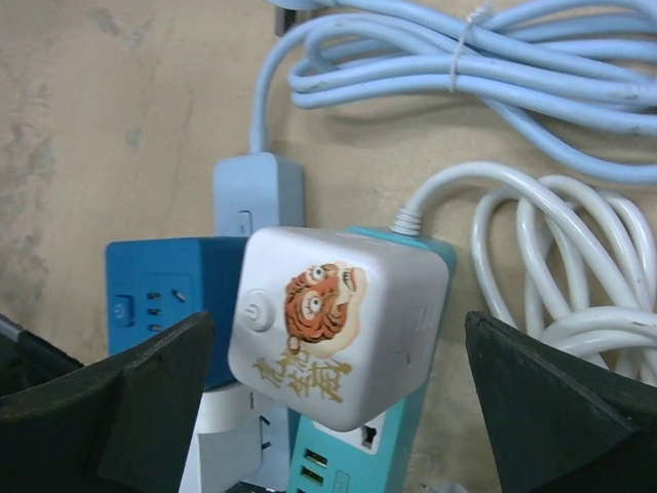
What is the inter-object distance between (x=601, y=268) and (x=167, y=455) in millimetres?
145

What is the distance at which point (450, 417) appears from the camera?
20.8 centimetres

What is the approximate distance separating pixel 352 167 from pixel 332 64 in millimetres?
51

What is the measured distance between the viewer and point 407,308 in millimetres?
139

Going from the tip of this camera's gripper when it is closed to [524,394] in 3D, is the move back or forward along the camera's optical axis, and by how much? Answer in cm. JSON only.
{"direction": "back", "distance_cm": 4.9}

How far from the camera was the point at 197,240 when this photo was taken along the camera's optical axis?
169 mm

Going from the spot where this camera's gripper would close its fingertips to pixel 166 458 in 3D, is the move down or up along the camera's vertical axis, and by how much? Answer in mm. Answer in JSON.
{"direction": "down", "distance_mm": 24}

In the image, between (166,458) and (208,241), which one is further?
(208,241)

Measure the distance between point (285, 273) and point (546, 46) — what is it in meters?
0.14

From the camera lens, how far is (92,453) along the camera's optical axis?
0.08m

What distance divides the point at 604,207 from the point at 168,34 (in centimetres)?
28.0

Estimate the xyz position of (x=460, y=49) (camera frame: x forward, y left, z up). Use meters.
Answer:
(0.178, -0.053, 0.079)

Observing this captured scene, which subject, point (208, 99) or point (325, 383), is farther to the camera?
point (208, 99)

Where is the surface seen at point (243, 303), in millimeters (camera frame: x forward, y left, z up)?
(149, 28, -19)

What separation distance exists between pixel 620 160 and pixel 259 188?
0.530ft

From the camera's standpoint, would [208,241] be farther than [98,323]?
No

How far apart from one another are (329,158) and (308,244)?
11.2 cm

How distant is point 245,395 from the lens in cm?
18.3

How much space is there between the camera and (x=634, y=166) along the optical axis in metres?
0.15

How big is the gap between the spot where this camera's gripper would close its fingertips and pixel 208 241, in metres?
0.06

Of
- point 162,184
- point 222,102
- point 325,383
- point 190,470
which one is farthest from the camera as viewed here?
point 162,184

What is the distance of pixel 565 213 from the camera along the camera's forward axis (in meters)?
0.15

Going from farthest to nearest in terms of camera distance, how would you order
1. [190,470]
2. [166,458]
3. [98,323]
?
[98,323] → [190,470] → [166,458]

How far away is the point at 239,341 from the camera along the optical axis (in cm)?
15.1

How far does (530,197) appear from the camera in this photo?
6.46 inches

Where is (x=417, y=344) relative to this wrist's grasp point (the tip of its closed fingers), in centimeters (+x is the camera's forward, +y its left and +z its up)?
(0.7, -2.7, -0.6)

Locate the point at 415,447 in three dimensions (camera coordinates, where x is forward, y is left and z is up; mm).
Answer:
(217, -43, -99)
